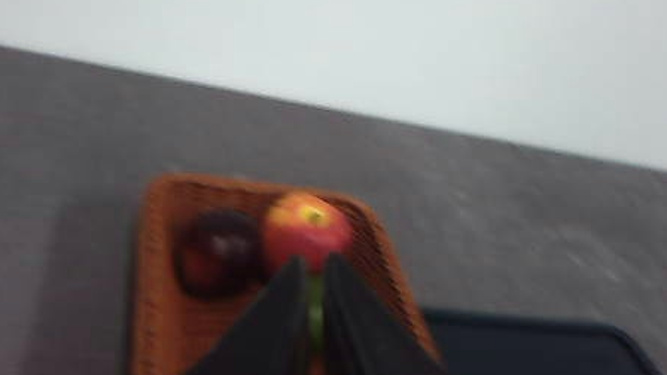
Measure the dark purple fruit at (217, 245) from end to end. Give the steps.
Real size ≈ 6.2 cm
Edge pixels: (217, 210), (217, 296)
Size in pixels = 296 − 210 = 86 px
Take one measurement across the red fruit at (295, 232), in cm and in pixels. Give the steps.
Real size ≈ 6.7 cm
Edge pixels: (264, 232), (352, 232)
Size in pixels = 352 − 264 = 88 px
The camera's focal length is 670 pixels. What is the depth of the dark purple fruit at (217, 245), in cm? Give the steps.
Distance from the camera = focal length × real size / size in pixels = 670 × 6.2 / 86 = 48.3 cm
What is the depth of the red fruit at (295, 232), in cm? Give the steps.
Distance from the camera = focal length × real size / size in pixels = 670 × 6.7 / 88 = 51.0 cm
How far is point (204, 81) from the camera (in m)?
0.829
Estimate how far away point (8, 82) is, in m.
0.702
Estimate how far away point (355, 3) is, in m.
0.811
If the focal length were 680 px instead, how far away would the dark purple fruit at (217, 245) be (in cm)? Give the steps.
Distance from the camera = focal length × real size / size in pixels = 680 × 6.2 / 86 = 49.0 cm
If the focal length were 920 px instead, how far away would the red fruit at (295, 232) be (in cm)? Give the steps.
Distance from the camera = focal length × real size / size in pixels = 920 × 6.7 / 88 = 70.0 cm
